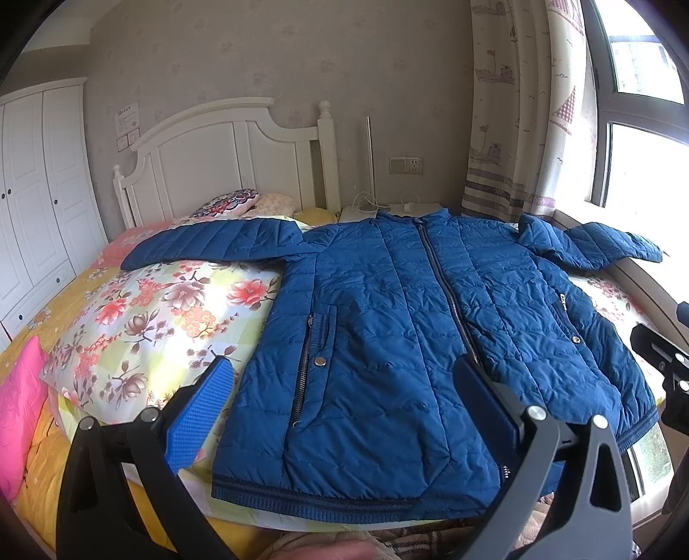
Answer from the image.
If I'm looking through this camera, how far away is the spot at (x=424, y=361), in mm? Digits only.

277

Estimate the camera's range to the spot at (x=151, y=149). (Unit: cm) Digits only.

115.6

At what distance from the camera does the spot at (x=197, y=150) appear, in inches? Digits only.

46.3

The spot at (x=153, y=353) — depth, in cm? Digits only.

30.2

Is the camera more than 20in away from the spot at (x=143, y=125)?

yep

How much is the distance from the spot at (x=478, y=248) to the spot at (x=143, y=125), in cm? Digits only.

185.6

